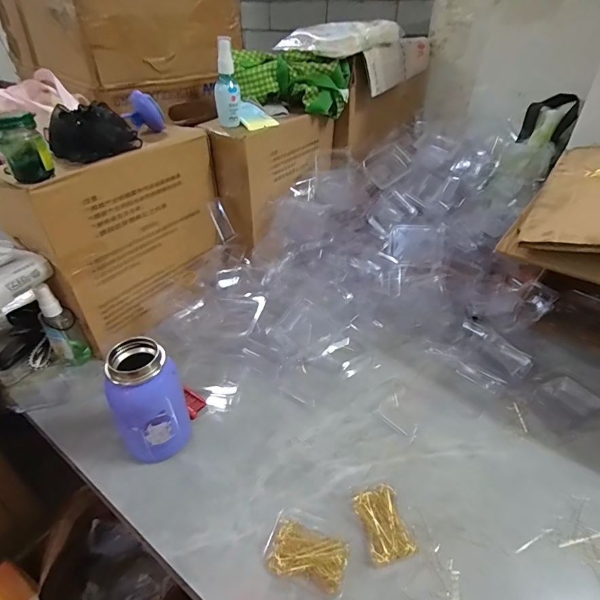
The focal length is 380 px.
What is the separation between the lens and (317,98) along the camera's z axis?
69.7 centimetres

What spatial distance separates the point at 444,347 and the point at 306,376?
8.81 inches

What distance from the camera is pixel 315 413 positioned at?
510mm

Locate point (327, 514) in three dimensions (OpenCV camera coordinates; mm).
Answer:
(29, 226, 404)

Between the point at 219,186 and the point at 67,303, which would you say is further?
the point at 219,186

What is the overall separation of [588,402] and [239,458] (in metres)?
0.463

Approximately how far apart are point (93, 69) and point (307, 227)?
0.462 metres

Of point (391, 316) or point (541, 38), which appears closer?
point (391, 316)

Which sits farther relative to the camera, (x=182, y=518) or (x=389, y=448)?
(x=389, y=448)

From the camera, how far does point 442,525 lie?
39.7 centimetres

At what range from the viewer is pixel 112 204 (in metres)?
0.520

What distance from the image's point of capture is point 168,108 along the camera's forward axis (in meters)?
0.772

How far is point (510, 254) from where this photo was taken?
50.2 centimetres

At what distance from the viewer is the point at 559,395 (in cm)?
53.1

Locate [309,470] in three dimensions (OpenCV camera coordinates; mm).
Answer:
(12, 200, 448)

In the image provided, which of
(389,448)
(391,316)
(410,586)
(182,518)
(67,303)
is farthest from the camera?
(391,316)

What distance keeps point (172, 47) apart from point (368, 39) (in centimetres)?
37.4

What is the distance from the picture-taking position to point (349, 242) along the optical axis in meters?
0.686

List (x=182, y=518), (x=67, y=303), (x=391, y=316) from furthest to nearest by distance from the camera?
(x=391, y=316), (x=67, y=303), (x=182, y=518)

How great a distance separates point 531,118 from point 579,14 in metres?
0.183

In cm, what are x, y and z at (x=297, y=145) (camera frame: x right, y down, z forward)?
(-0.4, -28.8, 71.4)

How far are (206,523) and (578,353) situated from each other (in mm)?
605

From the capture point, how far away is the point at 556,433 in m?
0.486
